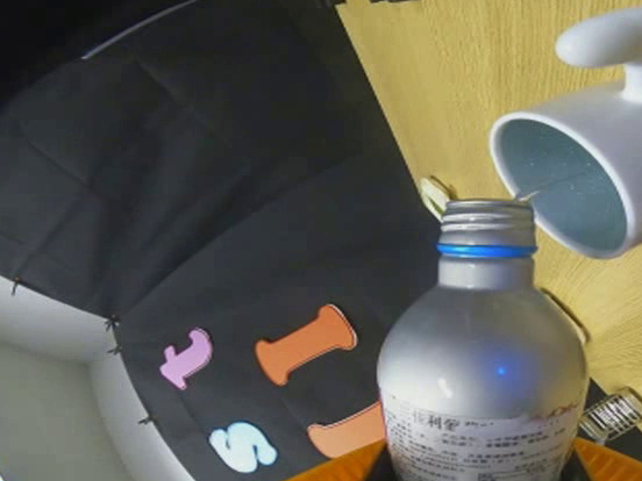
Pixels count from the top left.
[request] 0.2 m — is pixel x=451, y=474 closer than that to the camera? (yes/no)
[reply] Yes.
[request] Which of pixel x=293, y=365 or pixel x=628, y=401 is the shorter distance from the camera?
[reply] pixel x=628, y=401
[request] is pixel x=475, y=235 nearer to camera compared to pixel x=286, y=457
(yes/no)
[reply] Yes.
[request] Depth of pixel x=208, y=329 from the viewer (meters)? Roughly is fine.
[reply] 0.81
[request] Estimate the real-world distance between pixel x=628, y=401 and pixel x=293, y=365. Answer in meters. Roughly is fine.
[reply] 0.59
